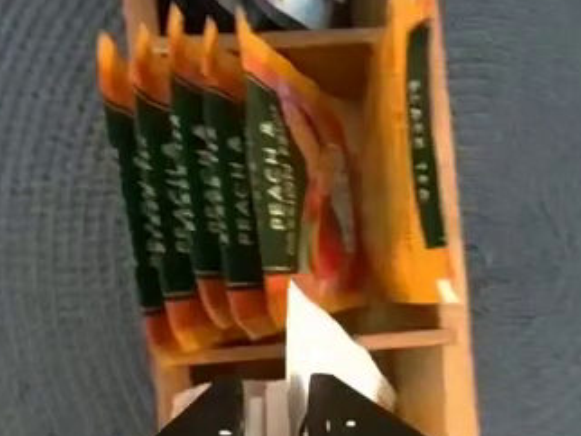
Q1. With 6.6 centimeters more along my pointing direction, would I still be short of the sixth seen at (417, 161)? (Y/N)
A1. N

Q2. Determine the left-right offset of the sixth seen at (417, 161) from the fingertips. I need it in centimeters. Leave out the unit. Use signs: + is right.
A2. 3

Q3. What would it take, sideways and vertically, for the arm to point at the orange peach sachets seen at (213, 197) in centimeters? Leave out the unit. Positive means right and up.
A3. [-1, 3]

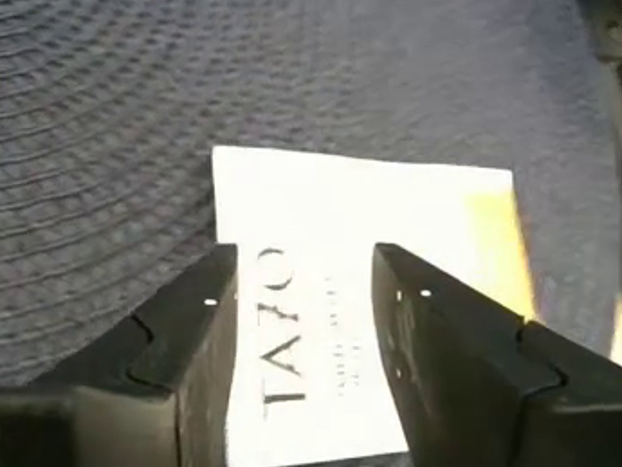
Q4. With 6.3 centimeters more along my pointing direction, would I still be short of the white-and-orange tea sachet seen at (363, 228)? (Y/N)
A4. N

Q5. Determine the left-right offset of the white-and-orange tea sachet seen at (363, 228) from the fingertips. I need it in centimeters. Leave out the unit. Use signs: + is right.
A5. 2

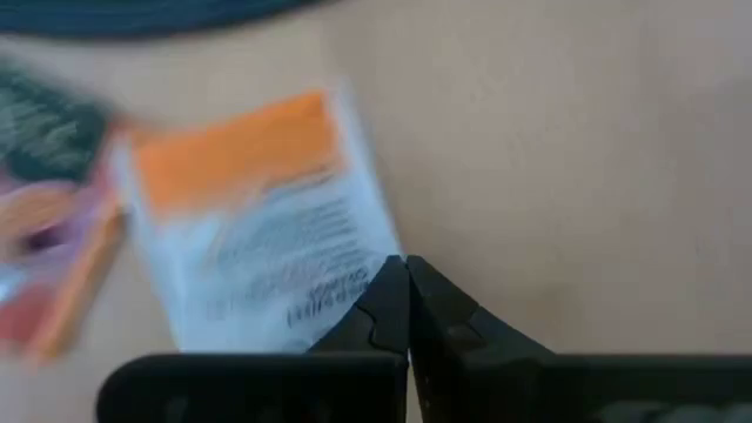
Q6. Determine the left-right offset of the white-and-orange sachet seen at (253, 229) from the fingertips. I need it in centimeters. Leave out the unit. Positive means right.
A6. -4

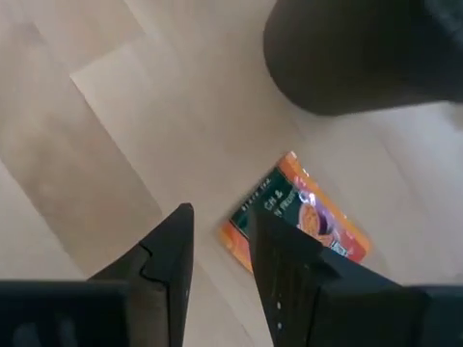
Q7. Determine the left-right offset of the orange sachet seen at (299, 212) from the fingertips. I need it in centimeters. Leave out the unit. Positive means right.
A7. 5

